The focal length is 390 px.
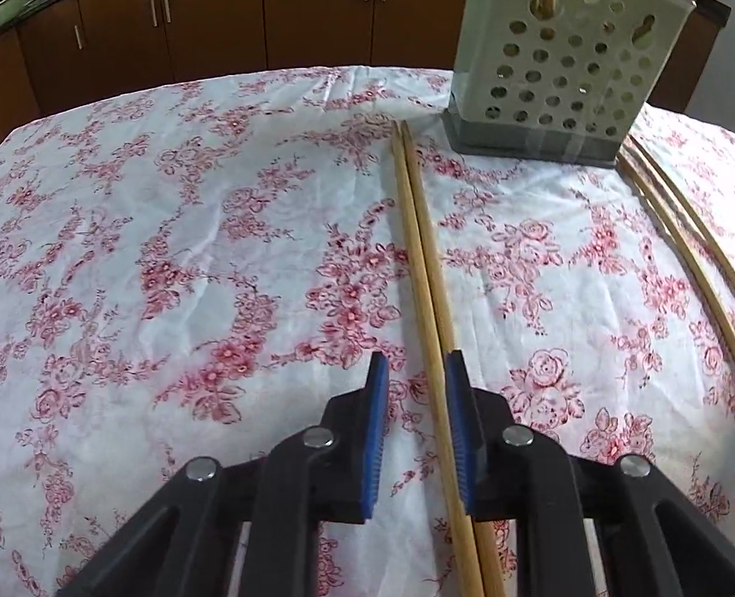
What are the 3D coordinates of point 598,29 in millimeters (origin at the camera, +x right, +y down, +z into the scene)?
(124, -148, 146)

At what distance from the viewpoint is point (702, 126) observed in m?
0.319

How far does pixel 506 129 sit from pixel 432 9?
120.1cm

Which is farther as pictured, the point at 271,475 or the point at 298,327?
the point at 298,327

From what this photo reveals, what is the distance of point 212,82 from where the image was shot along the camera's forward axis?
0.957 feet

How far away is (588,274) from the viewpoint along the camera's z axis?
17.3cm

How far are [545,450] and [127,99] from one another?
1.346 feet

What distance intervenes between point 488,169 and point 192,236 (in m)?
0.177

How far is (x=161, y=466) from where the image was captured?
121 millimetres

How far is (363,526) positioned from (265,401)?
5.7 cm

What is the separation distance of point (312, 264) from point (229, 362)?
5.8cm

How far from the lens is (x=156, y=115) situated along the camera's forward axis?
260mm

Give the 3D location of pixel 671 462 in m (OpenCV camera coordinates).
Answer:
(0.125, 0.074, 0.115)

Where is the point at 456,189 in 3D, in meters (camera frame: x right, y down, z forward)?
(0.049, -0.061, 0.207)

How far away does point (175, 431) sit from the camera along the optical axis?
129mm

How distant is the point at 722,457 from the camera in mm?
111

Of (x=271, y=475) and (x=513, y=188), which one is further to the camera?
(x=513, y=188)

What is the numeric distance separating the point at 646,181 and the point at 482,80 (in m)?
0.156

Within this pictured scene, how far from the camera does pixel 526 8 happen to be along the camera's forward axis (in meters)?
0.144

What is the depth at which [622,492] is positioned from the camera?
55mm

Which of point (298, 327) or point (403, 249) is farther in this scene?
point (403, 249)
